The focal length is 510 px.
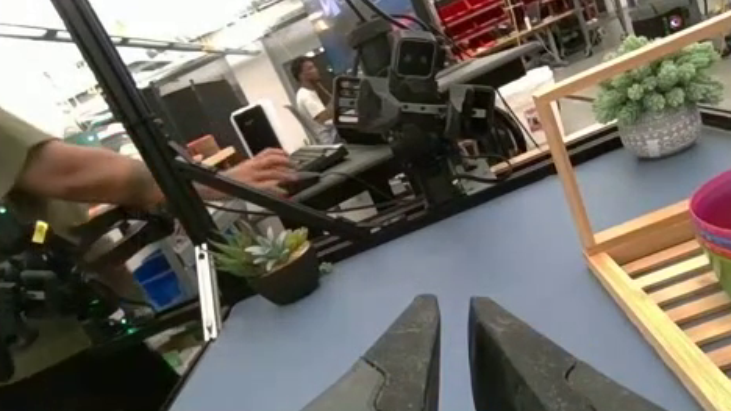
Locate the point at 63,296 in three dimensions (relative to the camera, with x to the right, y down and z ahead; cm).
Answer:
(-45.9, 13.9, 79.5)

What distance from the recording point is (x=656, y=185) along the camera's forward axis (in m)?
0.575

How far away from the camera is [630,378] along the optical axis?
0.297 meters

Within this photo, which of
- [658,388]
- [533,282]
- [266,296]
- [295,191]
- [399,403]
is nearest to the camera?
[399,403]

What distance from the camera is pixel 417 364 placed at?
71mm

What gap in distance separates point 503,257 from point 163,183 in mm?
502

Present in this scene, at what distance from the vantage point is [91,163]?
33.17 inches

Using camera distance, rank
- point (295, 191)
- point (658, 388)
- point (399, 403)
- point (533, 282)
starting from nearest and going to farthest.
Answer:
1. point (399, 403)
2. point (658, 388)
3. point (533, 282)
4. point (295, 191)

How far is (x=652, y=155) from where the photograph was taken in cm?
64.4

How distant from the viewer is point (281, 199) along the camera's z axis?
2.686 feet

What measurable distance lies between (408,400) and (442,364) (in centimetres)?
36.7

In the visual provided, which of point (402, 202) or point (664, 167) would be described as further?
point (402, 202)

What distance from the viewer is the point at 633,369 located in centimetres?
30.4

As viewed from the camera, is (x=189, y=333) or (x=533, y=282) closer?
(x=533, y=282)

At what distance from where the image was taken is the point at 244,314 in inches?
30.70

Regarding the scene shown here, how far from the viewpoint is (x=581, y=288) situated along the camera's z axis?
434 mm

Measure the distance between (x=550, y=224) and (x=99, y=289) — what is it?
74.1cm

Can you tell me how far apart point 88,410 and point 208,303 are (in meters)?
0.351

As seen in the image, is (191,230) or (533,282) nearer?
(533,282)

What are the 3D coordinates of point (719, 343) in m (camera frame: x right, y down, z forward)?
(0.211, 0.082, 0.279)

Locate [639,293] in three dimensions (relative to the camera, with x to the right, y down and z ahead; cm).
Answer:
(18.9, 6.0, 33.0)

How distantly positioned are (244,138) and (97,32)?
1268 millimetres
